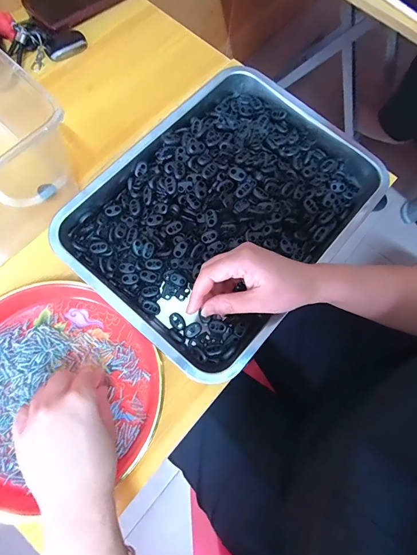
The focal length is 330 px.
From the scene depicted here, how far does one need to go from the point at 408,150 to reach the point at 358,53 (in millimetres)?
354

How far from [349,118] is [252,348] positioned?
37.96 inches

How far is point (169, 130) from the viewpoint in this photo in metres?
0.428

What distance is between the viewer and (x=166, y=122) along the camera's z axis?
1.433ft

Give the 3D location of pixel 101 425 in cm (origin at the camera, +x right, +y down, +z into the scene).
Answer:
(-8.7, 12.0, 26.8)

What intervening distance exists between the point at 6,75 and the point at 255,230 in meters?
0.451

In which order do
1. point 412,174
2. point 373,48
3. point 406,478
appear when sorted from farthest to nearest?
point 412,174, point 373,48, point 406,478

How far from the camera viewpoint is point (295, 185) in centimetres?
40.7

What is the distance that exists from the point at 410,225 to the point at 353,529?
1.177m

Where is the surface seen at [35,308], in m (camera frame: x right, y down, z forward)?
(-0.199, 0.036, 0.379)

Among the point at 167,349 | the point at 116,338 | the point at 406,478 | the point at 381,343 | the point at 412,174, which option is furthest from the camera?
the point at 412,174

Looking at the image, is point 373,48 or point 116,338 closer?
point 116,338

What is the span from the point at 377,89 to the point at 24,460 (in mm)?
1421

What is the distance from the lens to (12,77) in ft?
1.629

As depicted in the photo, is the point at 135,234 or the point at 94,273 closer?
the point at 94,273

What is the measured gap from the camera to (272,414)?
0.430m

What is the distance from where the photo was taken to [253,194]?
1.256ft

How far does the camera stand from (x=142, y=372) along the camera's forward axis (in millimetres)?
363

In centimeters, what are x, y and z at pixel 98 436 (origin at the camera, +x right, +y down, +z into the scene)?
(-8.7, 12.5, 26.0)

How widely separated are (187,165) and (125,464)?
13.07 inches

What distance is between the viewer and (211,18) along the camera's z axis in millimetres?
955

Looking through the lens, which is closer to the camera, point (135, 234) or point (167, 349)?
point (167, 349)

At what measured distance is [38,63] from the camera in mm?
504
